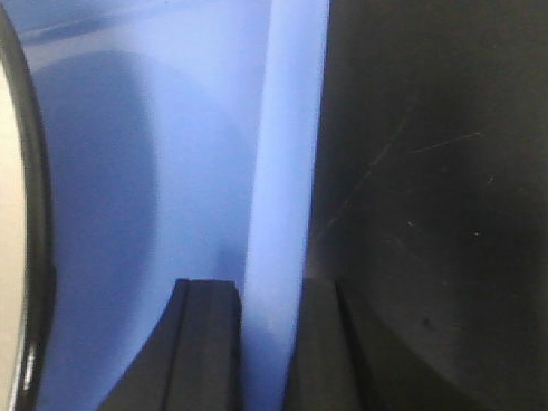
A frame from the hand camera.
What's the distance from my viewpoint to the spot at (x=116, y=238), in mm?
Depth: 194 mm.
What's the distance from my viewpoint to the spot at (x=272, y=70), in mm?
Depth: 109 mm.
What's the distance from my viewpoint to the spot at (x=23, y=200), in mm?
Depth: 112 mm.
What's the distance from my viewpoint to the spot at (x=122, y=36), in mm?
Depth: 206 mm.
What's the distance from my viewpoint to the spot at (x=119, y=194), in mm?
Depth: 197 mm.
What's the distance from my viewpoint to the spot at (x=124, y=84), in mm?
Depth: 205 mm.
